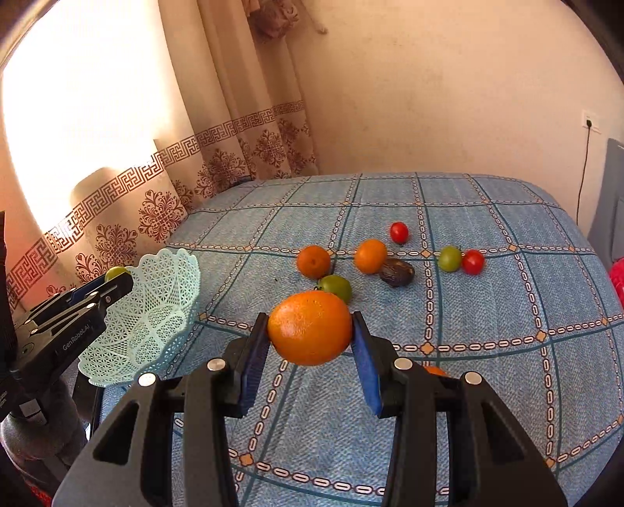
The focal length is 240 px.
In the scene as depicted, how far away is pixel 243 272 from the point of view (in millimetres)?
317

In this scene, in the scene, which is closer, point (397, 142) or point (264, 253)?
point (264, 253)

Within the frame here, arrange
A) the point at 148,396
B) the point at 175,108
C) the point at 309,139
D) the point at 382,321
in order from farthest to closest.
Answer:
1. the point at 309,139
2. the point at 175,108
3. the point at 382,321
4. the point at 148,396

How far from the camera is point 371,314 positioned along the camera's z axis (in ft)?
0.75

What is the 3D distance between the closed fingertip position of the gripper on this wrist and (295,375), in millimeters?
95

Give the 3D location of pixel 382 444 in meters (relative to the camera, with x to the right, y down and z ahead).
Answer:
(0.054, 0.137, 0.131)

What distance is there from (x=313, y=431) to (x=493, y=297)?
212 millimetres

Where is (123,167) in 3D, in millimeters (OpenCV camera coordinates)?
(-400, -193, 375)

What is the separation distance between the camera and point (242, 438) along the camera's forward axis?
6.06 inches

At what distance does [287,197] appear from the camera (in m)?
0.47

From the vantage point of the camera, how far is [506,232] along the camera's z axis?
247mm

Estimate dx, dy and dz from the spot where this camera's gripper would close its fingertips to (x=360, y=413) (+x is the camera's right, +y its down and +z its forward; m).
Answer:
(0.038, 0.085, 0.027)

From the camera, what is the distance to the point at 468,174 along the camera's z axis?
419 mm

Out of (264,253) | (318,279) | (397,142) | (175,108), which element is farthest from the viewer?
(397,142)

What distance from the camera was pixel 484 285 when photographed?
0.690ft

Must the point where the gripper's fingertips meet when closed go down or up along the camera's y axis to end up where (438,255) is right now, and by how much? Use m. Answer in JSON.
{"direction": "up", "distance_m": 0.039}

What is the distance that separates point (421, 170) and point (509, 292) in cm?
94.0

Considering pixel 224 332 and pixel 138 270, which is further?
pixel 138 270

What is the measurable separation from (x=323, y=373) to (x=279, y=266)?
16.0cm

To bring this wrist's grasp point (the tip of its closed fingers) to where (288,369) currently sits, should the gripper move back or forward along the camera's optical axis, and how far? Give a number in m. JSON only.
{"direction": "forward", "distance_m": 0.071}

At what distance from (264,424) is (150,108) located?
63.1cm

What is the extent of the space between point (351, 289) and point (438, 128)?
96.9cm

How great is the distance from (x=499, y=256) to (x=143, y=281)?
0.49m

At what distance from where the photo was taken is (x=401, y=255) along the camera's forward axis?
28.1 centimetres

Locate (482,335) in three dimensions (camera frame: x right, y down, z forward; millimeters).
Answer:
(160, 72, 173)

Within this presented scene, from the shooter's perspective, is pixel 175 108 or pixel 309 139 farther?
pixel 309 139

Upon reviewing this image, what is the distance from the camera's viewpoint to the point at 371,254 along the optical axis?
25.6cm
